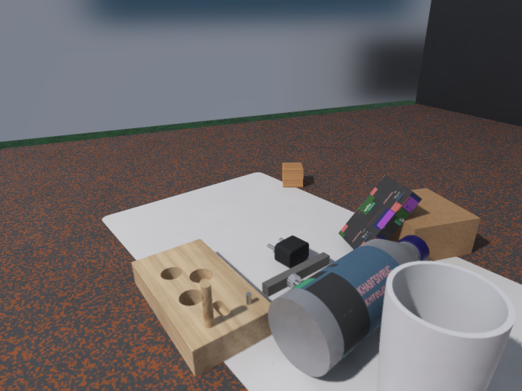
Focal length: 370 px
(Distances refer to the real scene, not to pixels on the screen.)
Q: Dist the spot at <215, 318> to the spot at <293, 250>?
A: around 12.2 centimetres
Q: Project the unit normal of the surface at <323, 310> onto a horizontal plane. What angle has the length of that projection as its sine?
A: around 28 deg
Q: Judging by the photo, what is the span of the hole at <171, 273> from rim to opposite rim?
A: around 1.9 centimetres
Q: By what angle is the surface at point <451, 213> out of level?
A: around 0 deg
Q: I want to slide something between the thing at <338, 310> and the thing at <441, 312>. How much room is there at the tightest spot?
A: around 1.9 centimetres
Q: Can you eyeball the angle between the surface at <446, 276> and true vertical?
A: around 1 deg
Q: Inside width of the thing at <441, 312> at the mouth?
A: around 5.7 centimetres
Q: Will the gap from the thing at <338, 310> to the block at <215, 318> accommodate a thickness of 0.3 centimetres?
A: yes
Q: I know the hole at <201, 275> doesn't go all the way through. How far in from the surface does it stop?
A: around 1.2 centimetres
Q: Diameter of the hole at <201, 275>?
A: around 2.2 centimetres
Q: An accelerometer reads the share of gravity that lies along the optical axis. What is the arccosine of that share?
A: around 66 deg
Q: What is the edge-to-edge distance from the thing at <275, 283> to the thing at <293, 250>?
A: around 0.9 centimetres
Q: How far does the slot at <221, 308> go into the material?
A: around 0.7 centimetres
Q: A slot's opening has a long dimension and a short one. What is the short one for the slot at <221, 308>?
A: around 1.0 centimetres
